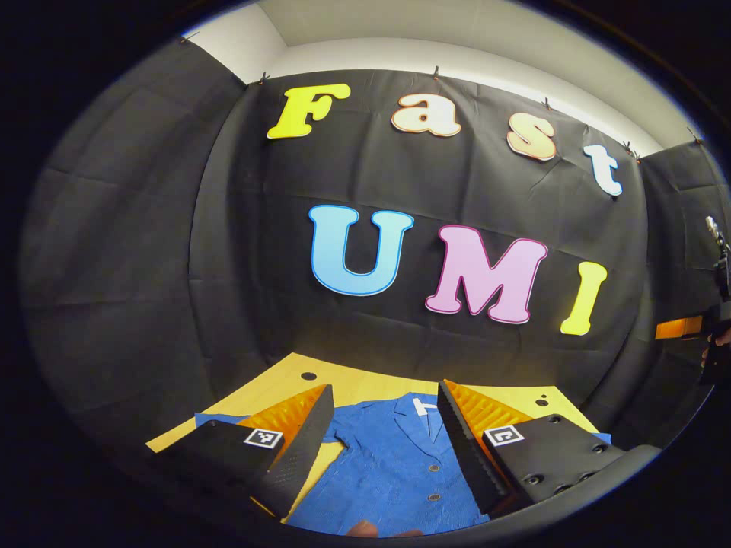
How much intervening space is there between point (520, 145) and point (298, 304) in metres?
1.040

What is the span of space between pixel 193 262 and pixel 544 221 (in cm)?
123.1

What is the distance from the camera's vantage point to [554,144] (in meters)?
0.570

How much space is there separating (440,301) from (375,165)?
1.808 feet

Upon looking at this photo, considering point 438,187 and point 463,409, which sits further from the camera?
point 438,187

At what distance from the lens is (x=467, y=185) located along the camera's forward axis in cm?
68.0

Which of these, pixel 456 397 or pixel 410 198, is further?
pixel 410 198

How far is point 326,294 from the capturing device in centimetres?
83.1

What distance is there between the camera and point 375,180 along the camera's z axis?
74.0cm

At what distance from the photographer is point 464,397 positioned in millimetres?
105

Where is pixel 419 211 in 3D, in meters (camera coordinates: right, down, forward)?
(0.168, -0.226, 0.729)

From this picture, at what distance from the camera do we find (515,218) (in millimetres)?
658

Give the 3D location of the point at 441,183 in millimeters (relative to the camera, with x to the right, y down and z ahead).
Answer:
(236, -332, 701)

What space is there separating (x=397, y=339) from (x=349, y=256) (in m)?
0.362

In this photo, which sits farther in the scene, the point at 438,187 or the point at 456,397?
the point at 438,187

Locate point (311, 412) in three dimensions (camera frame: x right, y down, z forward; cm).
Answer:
(-2.8, 7.5, 9.8)

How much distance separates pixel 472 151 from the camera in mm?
655

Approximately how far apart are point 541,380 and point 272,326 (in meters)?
1.103

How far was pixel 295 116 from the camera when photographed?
0.758m

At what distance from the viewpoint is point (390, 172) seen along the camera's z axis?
0.727 m

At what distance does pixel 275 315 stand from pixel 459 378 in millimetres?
749
